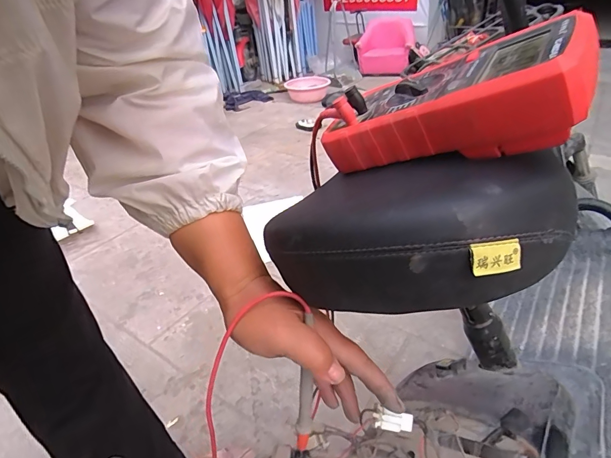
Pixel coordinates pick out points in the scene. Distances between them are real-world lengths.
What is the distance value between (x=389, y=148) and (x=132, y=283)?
1298mm

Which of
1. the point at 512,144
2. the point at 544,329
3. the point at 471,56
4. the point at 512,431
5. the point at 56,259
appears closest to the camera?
the point at 512,144

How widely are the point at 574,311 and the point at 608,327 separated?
5.4 cm

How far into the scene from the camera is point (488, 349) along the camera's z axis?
16.29 inches

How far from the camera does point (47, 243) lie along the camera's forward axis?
1.756 feet

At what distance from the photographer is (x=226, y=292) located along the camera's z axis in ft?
0.997

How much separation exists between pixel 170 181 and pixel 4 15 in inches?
5.23

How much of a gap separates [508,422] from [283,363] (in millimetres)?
707

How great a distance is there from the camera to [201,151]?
316 mm

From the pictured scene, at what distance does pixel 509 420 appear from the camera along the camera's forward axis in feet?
1.123

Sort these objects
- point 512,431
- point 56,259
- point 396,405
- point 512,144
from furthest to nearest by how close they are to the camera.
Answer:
point 56,259, point 512,431, point 396,405, point 512,144

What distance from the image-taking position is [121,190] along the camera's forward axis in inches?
11.78

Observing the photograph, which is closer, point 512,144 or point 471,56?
point 512,144

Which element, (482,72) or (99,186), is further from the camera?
(99,186)

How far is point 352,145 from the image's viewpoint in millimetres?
289

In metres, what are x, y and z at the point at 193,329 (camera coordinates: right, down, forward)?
(-0.311, 0.280, 1.121)

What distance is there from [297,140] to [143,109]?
1.931 meters

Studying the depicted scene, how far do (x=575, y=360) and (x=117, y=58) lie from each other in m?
0.690

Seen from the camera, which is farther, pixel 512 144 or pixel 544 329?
pixel 544 329

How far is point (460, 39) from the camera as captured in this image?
0.894 metres

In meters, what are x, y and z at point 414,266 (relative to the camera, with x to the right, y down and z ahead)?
(0.058, 0.019, 0.203)

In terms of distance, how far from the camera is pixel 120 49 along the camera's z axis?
0.271 meters

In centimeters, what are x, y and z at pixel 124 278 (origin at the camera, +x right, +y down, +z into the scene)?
(-63.4, 17.0, 141.0)
